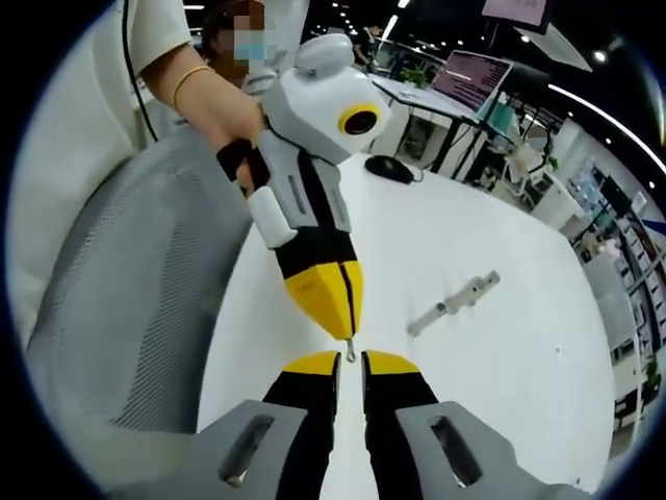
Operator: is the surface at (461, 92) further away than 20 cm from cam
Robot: yep
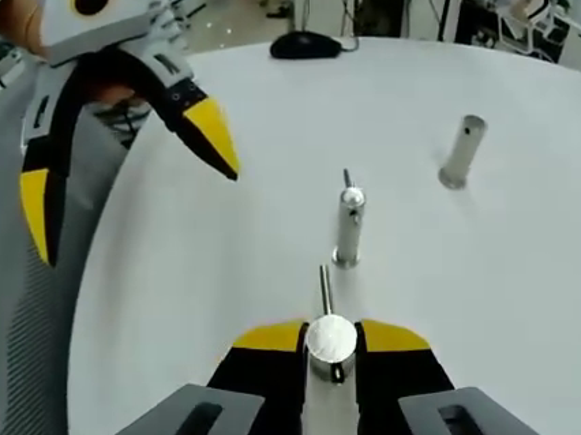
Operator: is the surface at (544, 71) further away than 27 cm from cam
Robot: yep
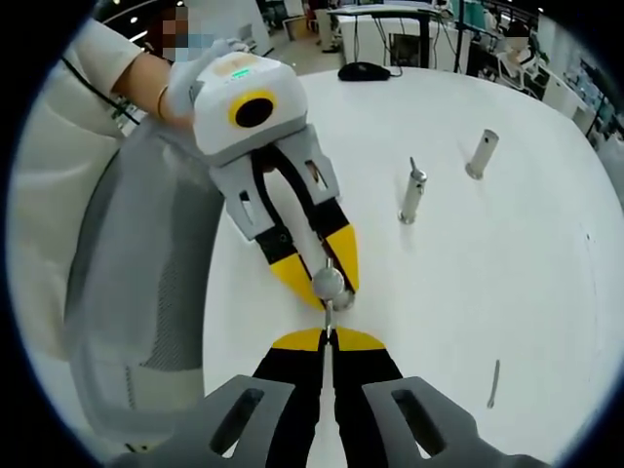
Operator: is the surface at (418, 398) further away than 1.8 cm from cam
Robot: yep
